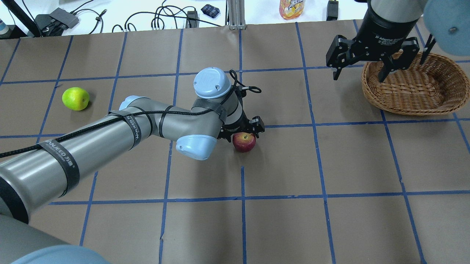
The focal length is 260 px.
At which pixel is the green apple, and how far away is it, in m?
(76, 98), 0.895 m
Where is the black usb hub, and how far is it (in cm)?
(54, 24), 122.8 cm
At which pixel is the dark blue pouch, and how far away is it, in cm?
(212, 11), 120.4 cm
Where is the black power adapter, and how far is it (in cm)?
(192, 19), 118.4 cm
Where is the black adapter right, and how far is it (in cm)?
(332, 7), 116.7 cm
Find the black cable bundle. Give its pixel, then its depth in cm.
(189, 13), 120.9 cm
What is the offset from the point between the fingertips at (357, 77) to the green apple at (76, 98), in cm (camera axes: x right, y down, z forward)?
-81.6, 0.1, 34.8
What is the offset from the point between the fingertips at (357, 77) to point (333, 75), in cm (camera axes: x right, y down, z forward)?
-5.4, -0.3, -0.5
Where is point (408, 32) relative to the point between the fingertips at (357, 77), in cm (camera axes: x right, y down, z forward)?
0.7, -3.7, -15.1
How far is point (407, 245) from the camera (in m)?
0.71
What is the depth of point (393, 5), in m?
0.36
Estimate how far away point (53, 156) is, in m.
0.34
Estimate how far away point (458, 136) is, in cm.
83.0
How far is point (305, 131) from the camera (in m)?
0.86
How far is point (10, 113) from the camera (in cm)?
96.1
